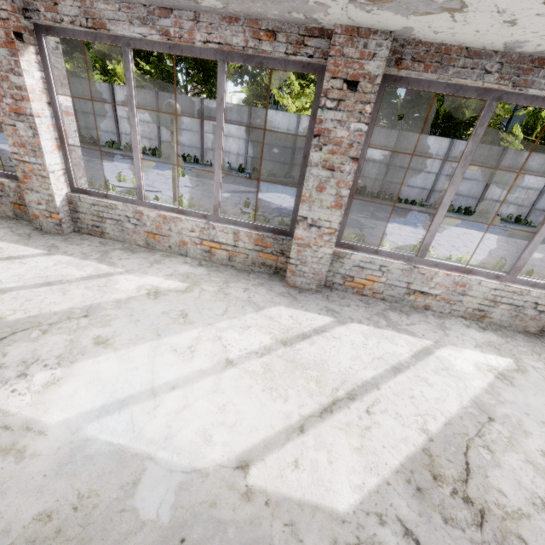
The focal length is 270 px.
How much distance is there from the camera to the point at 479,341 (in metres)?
3.81

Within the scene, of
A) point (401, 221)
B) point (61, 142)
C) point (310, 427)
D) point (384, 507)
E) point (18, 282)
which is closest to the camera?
point (384, 507)

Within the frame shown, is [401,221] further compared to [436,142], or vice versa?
[436,142]

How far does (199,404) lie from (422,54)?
4205 millimetres

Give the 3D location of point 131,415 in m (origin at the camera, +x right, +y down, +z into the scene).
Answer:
(-1.18, 1.19, 2.28)

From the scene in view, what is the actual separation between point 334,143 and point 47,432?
390 centimetres

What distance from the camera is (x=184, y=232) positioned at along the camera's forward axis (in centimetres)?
449

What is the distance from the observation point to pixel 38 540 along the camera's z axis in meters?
1.59

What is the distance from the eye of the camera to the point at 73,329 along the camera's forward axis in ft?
9.76

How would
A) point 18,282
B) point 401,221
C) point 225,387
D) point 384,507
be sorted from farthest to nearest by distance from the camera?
point 401,221, point 18,282, point 225,387, point 384,507

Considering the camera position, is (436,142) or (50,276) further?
(436,142)

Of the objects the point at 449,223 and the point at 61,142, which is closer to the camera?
the point at 61,142

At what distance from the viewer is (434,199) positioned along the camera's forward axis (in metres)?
16.9

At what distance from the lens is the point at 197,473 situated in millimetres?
1986

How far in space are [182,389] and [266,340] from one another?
1.08 meters

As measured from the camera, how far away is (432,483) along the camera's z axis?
7.07 ft

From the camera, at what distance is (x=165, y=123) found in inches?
702

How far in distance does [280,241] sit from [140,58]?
75.6 ft

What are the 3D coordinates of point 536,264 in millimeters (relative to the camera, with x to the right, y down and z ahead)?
(10125, -311, 10469)

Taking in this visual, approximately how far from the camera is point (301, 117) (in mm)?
16219

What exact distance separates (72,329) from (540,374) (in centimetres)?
559

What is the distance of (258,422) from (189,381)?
0.77m

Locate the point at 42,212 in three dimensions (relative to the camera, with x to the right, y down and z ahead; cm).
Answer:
(-388, -101, 459)
